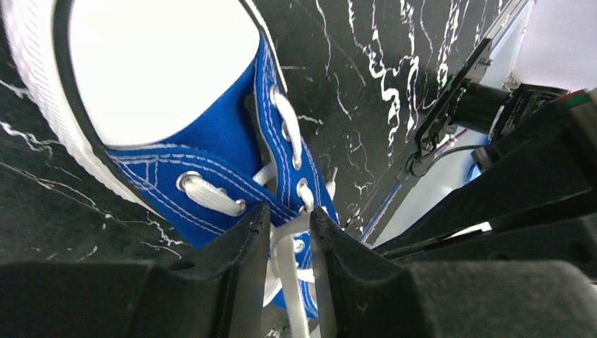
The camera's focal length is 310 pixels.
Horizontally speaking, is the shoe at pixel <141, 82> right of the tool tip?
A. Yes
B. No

B

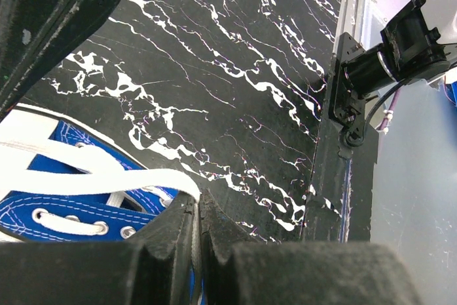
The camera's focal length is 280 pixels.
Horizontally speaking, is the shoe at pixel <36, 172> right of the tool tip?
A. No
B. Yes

A

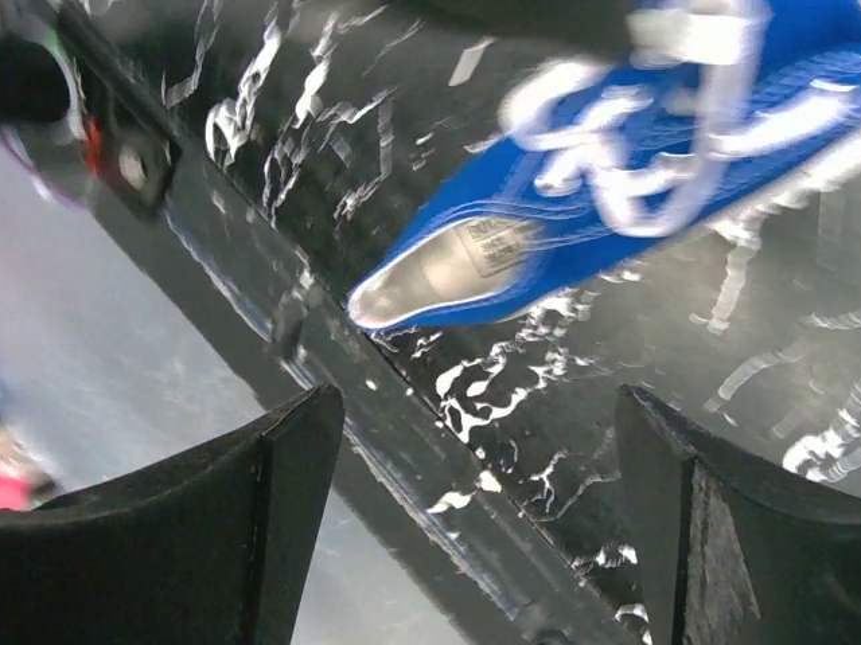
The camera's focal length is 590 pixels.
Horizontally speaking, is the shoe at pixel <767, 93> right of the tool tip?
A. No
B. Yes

B

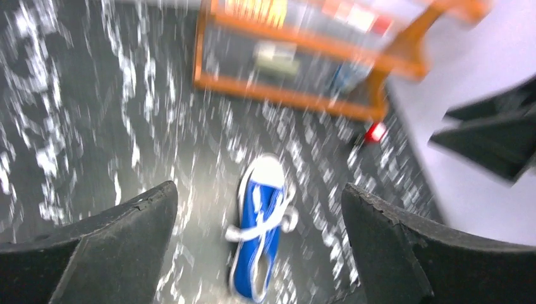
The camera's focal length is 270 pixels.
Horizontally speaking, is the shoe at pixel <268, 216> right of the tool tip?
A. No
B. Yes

B

